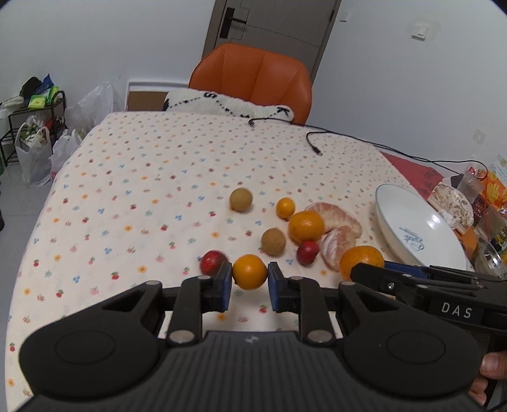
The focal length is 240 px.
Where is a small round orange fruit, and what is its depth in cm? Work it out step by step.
Pixel: (249, 269)
Edges: (236, 259), (262, 285)
Size in the image = sqrt((262 - 236)^2 + (285 - 259)^2) = 37 px
Actual size ≈ 2.3 cm
Depth = focal length * actual size / size in the image = 240 * 2.3 / 37 = 14.9 cm
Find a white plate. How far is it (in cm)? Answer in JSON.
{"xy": [414, 230], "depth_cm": 33.9}
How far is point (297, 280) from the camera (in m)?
0.107
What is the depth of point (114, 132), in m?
0.343
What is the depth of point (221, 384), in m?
0.042
